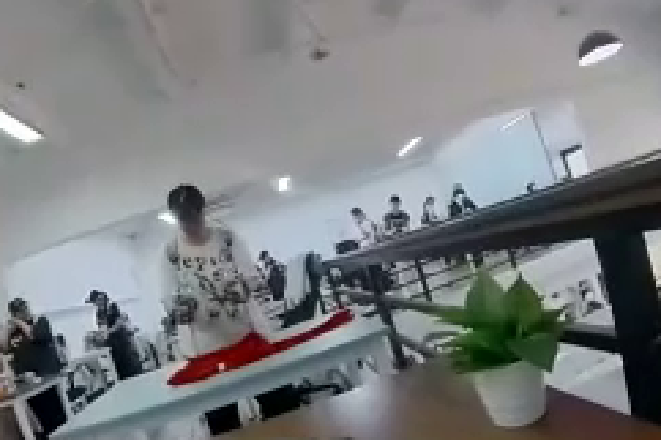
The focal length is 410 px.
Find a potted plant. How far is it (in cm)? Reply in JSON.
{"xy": [506, 334], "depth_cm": 49.5}
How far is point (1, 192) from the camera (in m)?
3.927
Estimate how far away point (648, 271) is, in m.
0.447
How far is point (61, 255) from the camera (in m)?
4.396
